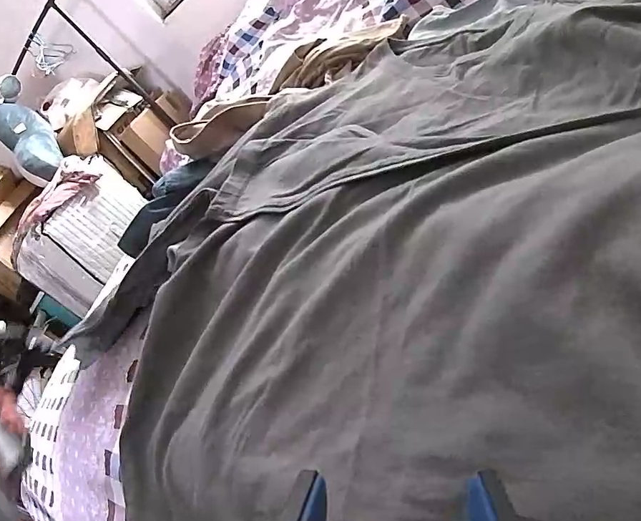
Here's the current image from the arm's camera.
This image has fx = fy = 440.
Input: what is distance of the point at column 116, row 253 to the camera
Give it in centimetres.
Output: ~137.1 centimeters.
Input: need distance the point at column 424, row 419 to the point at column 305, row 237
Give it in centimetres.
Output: ~16.4 centimeters.
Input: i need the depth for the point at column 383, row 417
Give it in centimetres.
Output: ~17.7 centimeters.
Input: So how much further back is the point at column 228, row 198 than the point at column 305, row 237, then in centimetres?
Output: ~9.8 centimeters.
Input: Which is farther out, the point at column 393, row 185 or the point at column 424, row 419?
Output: The point at column 393, row 185.
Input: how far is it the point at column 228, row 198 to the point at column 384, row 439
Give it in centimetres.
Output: ~28.3 centimeters.
